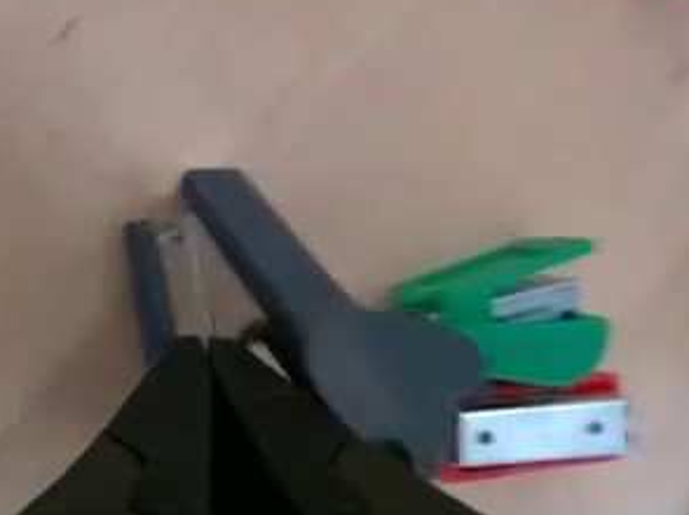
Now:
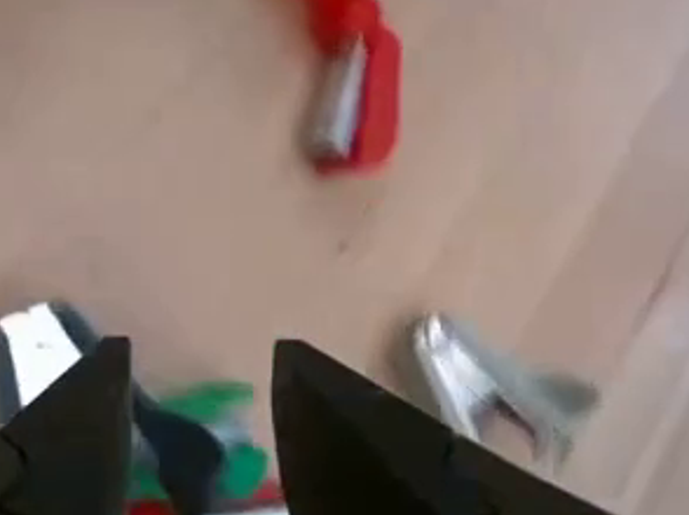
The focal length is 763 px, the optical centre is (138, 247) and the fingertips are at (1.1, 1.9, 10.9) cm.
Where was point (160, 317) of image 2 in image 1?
[430, 172]
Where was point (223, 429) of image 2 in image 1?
[525, 298]
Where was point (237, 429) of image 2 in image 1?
[556, 291]
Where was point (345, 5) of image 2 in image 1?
out of view
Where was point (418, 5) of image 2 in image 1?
out of view
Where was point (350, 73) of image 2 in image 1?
out of view
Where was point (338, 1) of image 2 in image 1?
out of view
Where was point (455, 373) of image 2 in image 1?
out of view
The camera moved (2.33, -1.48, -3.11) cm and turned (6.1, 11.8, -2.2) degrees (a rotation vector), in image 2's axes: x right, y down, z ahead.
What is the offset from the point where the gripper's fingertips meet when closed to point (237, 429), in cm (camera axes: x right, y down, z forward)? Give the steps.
Same point in image 1: (556, 291)
Lens distortion: small
Corrected for the turn = (556, 291) rotated by (-6.1, -11.8, 2.2) degrees = (370, 378)
Shift in x = 370 - 237 = 133 px
Pixels from centre = 370 - 138 = 232 px
Depth = (focal length · move right - pixels from centre · move ahead) / shift = (763 · 2.33 - 232 · (-3.11)) / 133 = (1777.79 - (-721.52)) / 133 = 2499.31 / 133 = 18.8 cm
Right of the camera = (x - centre x) · depth / focal length = (237 - 138) · 18.8 / 763 = 2.4 cm
Down from the camera = (y - centre y) · depth / focal length = (429 - 247) · 18.8 / 763 = 4.5 cm
From the fingertips = (right, down, depth) - fingertips = (2.4, 4.5, 18.8) - (1.1, 1.9, 10.9) = (1.3, 2.6, 7.9) cm
Between the fingers? no
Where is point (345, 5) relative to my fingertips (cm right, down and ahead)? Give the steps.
Same point in image 1: out of view, so can't triangulate
Estimated depth ≈ 19.5 cm
Right of the camera = (x - centre x) · depth / focal length = (345 - 138) · 19.5 / 763 = 5.3 cm
Down from the camera = (y - centre y) · depth / focal length = (5 - 247) · 19.5 / 763 = -6.2 cm
From the fingertips = (right, down, depth) - fingertips = (5.3, -6.2, 19.5) - (1.1, 1.9, 10.9) = (4.2, -8.1, 8.6) cm
Between the fingers? no
